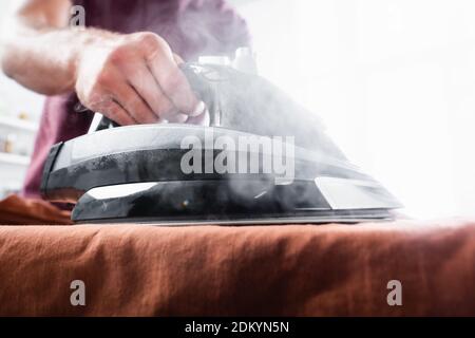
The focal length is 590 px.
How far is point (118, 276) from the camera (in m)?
0.34
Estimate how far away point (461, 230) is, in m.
0.33
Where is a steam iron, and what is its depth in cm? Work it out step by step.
Position in the image: (196, 174)
Endpoints: (44, 168), (383, 187)
Apparent span = sqrt((383 - 44)^2 + (187 - 168)^2) = 340 px
Physical span ≈ 27.0 cm
Depth = focal length * physical span / apparent span = 590 * 27.0 / 340 = 46.9 cm
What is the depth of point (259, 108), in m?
0.57
